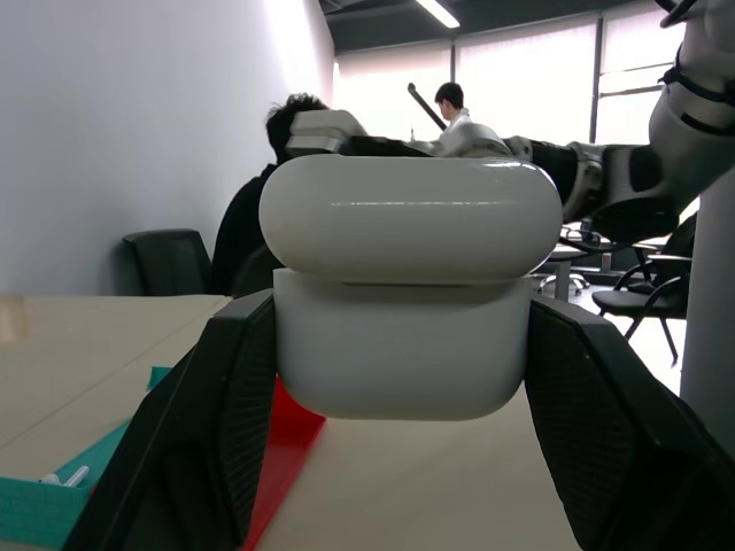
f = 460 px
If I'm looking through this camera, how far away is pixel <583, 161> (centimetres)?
33.7 centimetres.
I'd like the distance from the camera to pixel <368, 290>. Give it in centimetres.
8.6 centimetres.
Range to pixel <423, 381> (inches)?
3.4 inches.
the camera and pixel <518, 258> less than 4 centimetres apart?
No.
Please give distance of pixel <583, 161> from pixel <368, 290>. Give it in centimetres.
31.3 centimetres.
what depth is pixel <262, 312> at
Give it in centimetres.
8.5 centimetres.
